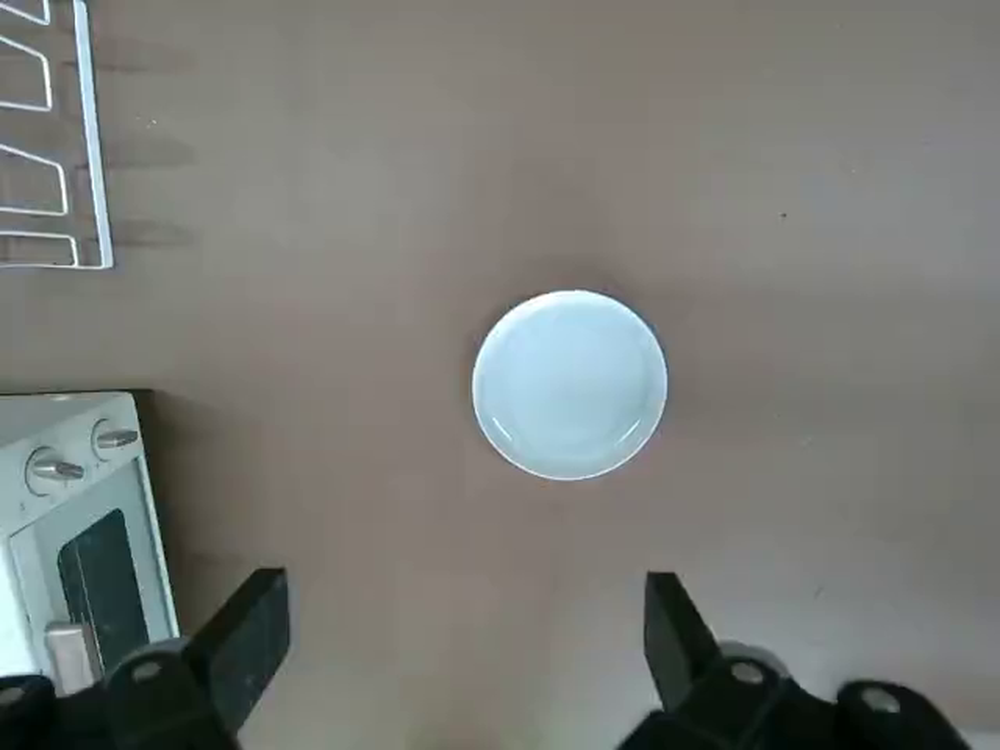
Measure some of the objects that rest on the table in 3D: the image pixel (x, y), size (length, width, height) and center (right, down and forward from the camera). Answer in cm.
white plate: [567, 385], [18.3, 18.3, 1.5], [6.8, 1.2, 59.3] cm

